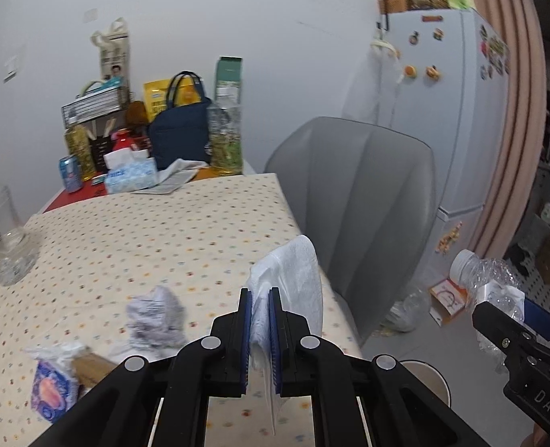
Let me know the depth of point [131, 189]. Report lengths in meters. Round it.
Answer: 0.53 m.
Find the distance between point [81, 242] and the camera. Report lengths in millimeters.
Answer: Around 364 mm.
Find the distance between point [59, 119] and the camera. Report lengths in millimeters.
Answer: It's roughly 680 mm from the lens.
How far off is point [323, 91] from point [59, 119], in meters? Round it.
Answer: About 1.19 m apart.
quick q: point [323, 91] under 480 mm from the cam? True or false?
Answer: False.
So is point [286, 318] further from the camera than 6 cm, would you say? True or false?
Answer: True.
